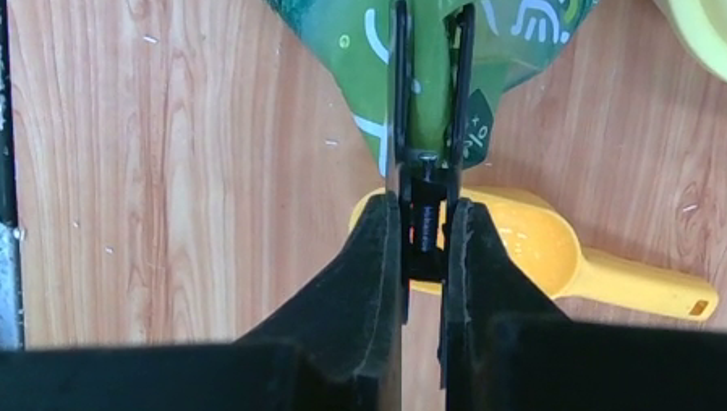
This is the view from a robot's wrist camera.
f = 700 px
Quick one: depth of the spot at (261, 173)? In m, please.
I'd say 0.357 metres.
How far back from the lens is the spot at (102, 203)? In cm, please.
It's 35.3 centimetres away.
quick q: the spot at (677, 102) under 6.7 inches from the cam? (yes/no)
no
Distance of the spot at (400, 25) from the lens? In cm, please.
Around 15.3 centimetres.
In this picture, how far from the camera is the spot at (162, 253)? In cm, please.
That's 36.7 centimetres.
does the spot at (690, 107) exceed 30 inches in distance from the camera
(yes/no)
no
